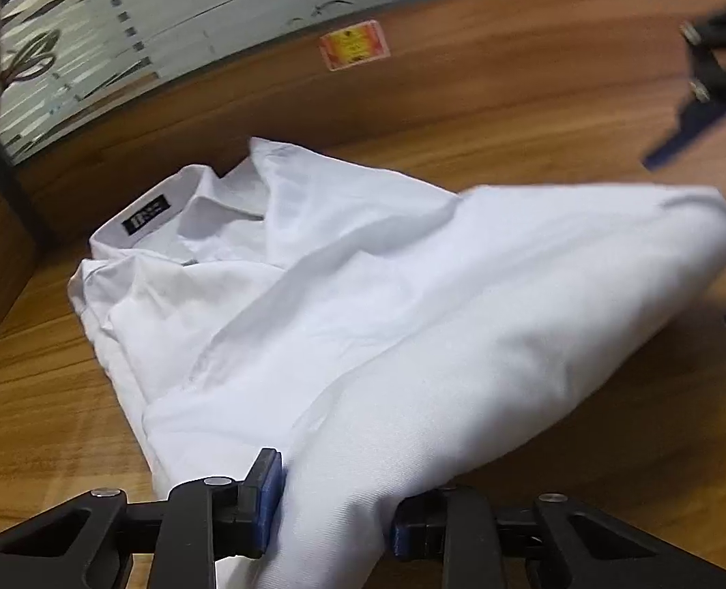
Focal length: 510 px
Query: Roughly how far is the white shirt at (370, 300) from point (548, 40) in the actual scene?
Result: 38.4 centimetres
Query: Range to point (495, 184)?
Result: 38.8 centimetres
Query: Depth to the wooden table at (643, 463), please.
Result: 19.8 centimetres
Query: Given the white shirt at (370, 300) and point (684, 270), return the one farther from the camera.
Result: The white shirt at (370, 300)
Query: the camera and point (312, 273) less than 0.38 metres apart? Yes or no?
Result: Yes
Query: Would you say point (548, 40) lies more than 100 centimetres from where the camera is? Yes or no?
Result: No
